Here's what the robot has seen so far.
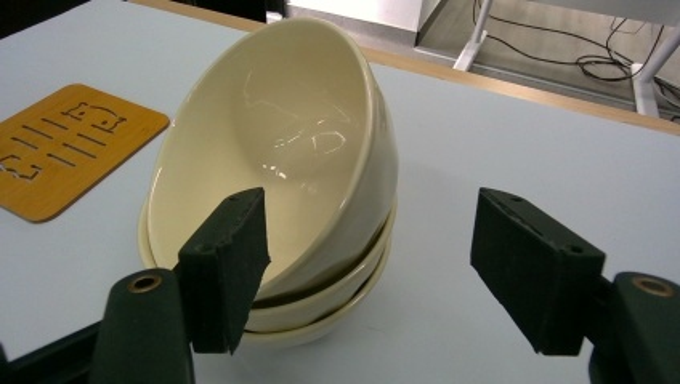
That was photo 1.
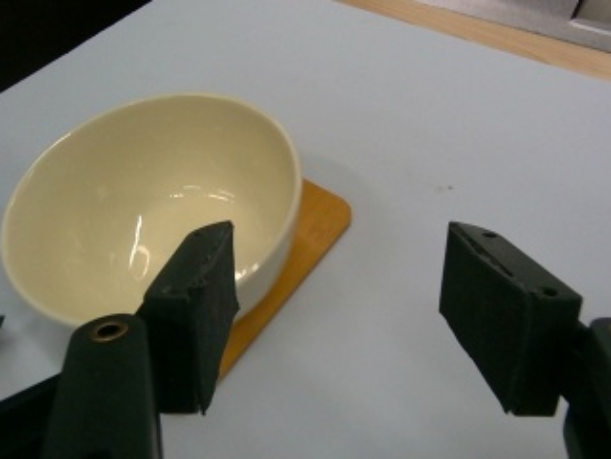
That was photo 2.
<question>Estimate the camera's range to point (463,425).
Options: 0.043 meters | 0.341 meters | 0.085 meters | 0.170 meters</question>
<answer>0.170 meters</answer>
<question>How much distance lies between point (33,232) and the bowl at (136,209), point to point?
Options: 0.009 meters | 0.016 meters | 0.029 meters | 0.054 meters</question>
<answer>0.054 meters</answer>
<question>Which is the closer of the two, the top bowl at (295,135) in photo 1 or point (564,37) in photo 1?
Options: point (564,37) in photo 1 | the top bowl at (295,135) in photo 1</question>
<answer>the top bowl at (295,135) in photo 1</answer>
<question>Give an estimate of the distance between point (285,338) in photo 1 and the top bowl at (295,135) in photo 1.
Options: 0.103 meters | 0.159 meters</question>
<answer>0.103 meters</answer>
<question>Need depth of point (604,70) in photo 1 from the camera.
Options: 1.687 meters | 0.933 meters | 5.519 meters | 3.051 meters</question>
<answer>1.687 meters</answer>
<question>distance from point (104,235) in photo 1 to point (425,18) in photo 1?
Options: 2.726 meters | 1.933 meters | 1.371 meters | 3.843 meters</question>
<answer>1.933 meters</answer>
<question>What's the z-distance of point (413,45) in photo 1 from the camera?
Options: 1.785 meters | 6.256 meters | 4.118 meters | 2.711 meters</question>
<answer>1.785 meters</answer>
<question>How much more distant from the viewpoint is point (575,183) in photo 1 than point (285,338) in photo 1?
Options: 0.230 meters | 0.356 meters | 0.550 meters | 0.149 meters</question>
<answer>0.149 meters</answer>
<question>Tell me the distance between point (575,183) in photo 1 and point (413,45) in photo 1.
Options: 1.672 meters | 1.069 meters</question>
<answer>1.672 meters</answer>
